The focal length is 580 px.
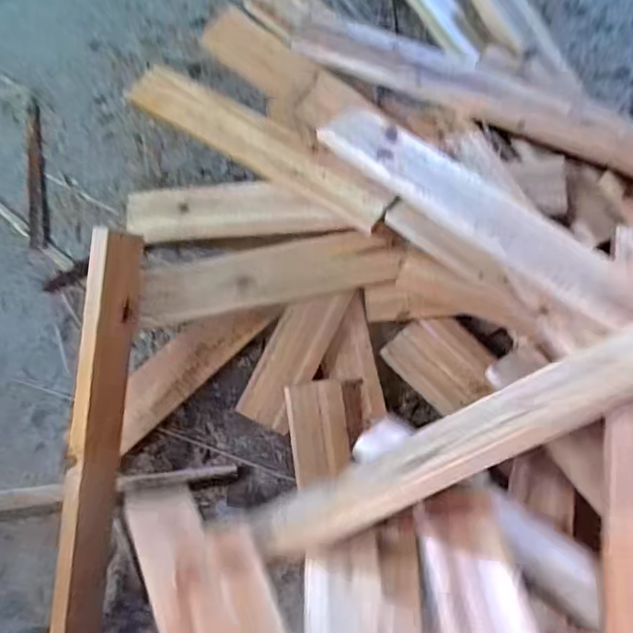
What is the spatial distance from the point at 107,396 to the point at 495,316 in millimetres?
409

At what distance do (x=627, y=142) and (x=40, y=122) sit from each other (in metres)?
0.690

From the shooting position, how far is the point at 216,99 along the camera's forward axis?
2.261 ft

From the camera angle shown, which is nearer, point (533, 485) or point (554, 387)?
point (554, 387)

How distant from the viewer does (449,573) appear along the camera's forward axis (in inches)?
16.77

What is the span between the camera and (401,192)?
0.599m

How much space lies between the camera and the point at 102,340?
559mm

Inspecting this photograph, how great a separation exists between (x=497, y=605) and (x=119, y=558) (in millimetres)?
434

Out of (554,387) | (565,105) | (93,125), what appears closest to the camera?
(554,387)

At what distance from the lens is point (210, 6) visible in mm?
757

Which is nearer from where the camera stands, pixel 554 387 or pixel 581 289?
pixel 554 387

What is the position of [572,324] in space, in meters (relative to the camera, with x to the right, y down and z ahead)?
(0.234, 0.007, 0.525)

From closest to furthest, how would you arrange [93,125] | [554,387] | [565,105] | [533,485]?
[554,387], [533,485], [565,105], [93,125]

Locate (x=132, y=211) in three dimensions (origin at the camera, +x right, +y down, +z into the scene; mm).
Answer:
(-218, -125, 684)

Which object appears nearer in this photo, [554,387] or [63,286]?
[554,387]

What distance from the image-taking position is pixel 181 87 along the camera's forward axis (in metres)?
0.703

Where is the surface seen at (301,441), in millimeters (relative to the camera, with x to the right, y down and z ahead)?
(-16, 133, 614)

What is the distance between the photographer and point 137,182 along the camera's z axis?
2.366 feet

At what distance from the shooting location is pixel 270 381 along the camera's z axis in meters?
0.640

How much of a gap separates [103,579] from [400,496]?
0.348 meters

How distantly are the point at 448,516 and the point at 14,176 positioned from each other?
630mm

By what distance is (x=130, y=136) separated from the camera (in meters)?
0.732

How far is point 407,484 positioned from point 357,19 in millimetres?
619
